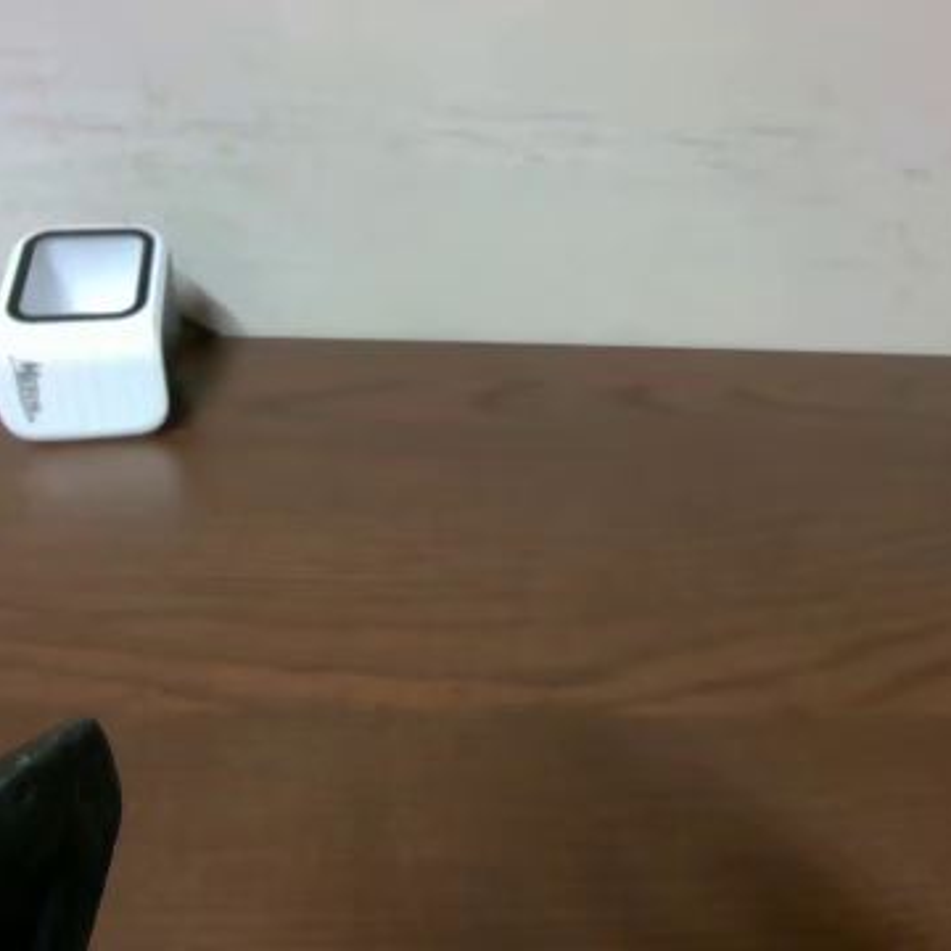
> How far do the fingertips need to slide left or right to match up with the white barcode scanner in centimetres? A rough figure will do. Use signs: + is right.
-24
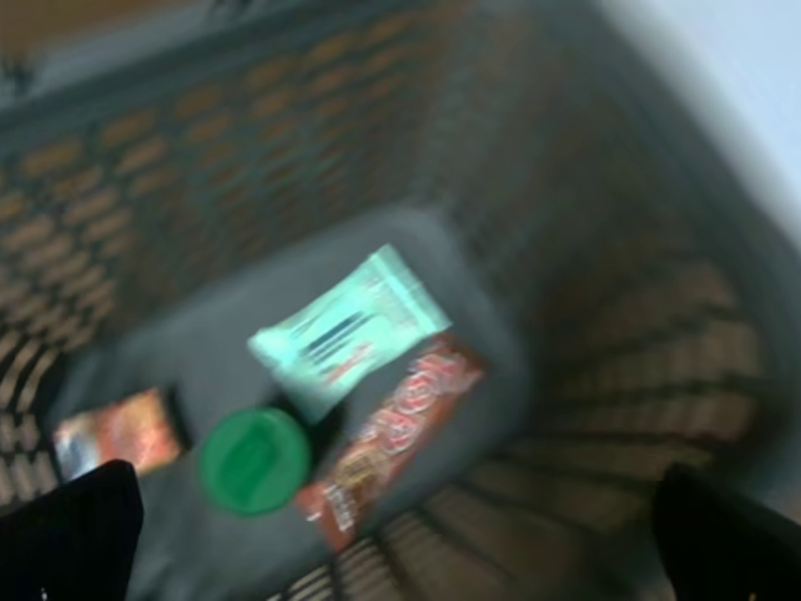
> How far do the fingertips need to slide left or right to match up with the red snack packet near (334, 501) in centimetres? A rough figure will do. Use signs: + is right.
-4
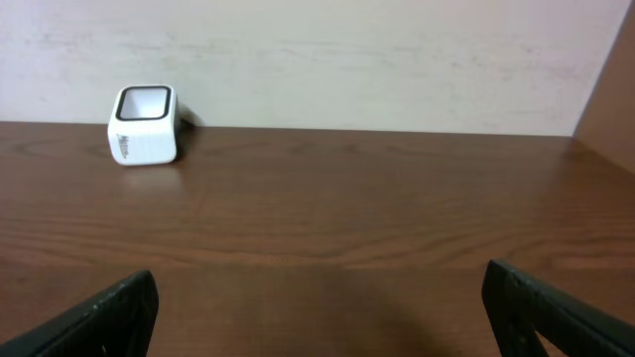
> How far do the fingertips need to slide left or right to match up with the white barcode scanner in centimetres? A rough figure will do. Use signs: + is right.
-24
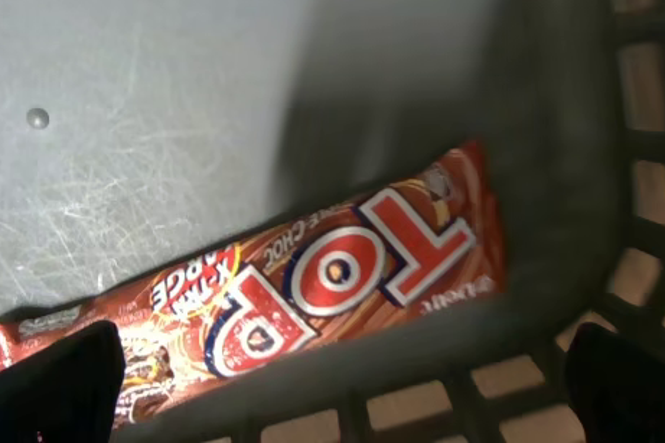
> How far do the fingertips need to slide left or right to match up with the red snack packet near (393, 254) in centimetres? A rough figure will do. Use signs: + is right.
2
